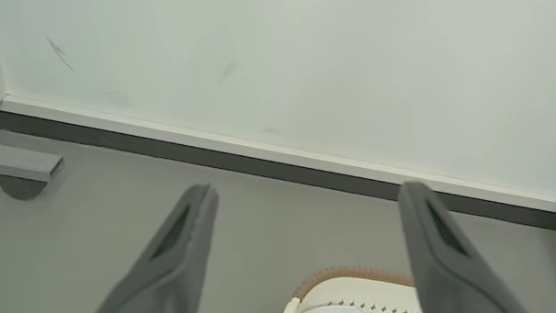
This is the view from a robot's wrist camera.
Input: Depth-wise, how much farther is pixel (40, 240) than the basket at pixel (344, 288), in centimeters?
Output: 15.3cm.
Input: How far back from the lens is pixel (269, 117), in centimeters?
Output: 73.9cm.
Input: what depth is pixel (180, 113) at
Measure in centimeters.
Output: 75.6cm.
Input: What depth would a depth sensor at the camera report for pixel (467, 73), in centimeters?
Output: 64.6cm.
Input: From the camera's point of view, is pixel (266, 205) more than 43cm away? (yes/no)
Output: Yes.
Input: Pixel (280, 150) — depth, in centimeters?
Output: 76.7cm.
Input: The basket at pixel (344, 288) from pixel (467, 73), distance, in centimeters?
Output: 37.0cm.
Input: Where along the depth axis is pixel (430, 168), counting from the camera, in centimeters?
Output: 75.8cm.
